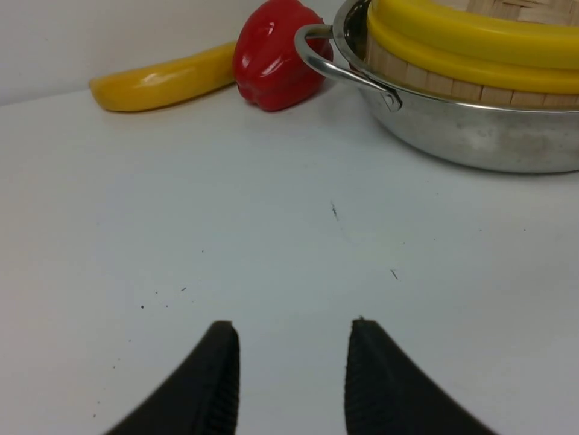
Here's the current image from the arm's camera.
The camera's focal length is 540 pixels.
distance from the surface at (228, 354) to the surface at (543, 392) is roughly 201 millimeters
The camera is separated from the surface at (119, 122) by 458 millimeters.
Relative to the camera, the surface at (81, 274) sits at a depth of 319 millimeters.
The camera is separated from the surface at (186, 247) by 333 millimeters.
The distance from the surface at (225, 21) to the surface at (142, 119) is 131 millimeters.
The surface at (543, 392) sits 246 millimeters from the camera.
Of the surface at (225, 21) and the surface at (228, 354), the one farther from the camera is the surface at (225, 21).
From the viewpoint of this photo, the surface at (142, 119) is 460 millimeters away.
